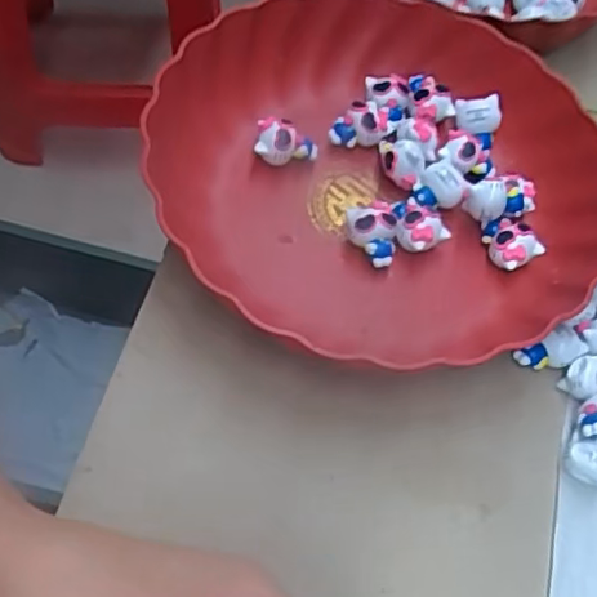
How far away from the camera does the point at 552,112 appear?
435mm

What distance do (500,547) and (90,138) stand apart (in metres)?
1.099

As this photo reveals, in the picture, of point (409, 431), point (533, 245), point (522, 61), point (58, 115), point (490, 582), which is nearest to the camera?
point (490, 582)

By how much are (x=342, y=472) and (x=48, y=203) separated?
114.1 centimetres

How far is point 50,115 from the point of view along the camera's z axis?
1.259 meters

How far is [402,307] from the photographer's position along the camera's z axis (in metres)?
0.388

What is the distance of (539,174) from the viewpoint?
433 mm

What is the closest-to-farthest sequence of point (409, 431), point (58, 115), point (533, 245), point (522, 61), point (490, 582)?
point (490, 582) → point (409, 431) → point (533, 245) → point (522, 61) → point (58, 115)

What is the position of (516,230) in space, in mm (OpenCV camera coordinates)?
(119, -37, 401)

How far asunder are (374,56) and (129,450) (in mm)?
284

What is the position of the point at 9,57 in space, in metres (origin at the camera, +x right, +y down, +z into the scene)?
(-0.465, -0.386, 1.240)

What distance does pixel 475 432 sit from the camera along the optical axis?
35.8cm

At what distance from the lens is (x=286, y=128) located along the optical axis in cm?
41.6

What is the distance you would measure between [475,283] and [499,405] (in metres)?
0.072

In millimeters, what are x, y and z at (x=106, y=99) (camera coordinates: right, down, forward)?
(-304, -312, 1208)

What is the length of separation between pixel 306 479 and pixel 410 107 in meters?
0.236

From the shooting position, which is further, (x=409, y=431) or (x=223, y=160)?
(x=223, y=160)

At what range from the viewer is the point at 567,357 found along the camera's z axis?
37.1 centimetres

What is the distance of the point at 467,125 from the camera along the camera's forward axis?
1.465 feet

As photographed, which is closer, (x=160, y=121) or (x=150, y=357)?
(x=150, y=357)

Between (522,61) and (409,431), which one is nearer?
(409,431)

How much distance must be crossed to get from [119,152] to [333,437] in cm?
100.9

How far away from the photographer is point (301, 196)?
41.6cm
